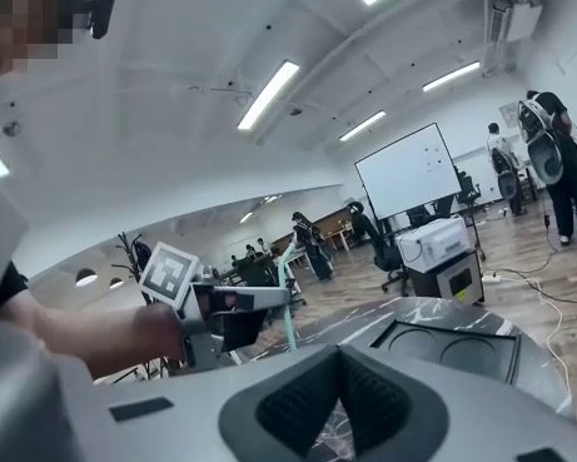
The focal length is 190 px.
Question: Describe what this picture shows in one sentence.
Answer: A tilted wide-angle view of a large room with a wooden floor, showing a dark marbled round table with a black tray, a hand-held device with a square marker, a whiteboard, and several people in the background.

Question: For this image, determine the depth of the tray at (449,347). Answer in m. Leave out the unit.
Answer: 0.19

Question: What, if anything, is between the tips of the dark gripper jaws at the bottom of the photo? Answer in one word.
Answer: Nothing

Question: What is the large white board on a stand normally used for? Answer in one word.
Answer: Writing

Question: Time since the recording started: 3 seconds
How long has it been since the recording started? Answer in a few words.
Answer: 3 seconds

